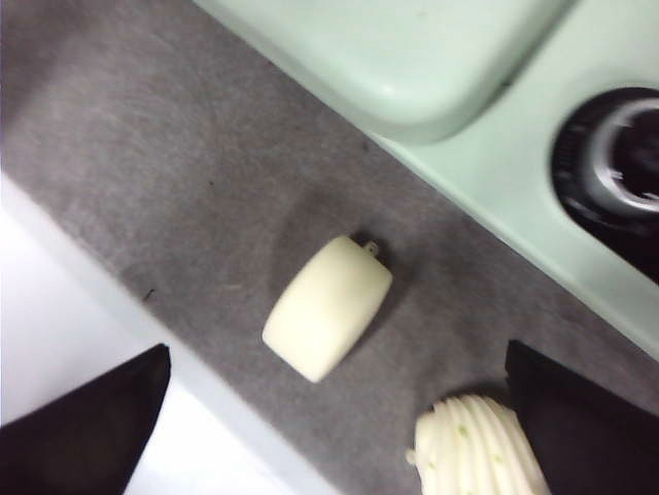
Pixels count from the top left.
- When passing the smooth oblong bun at pixel [326, 305] over to the ridged speckled bun at pixel [476, 448], does the object travel leftward in the photo?
- No.
- Sweeping your eyes across this photo in one direction, from which side, left or right, should you start so that the smooth oblong bun at pixel [326, 305] is seen before the ridged speckled bun at pixel [476, 448]?
- Left.
